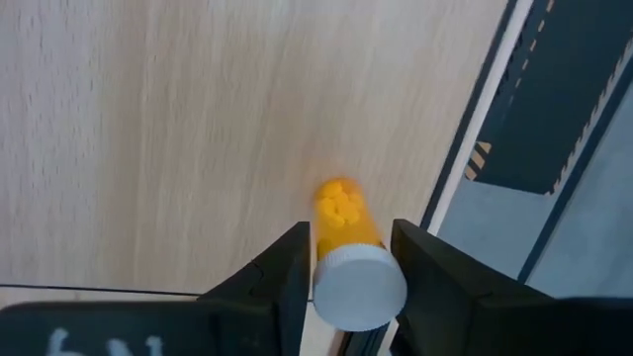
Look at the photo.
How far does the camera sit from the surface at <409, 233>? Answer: 0.090 metres
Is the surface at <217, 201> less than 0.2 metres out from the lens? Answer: Yes
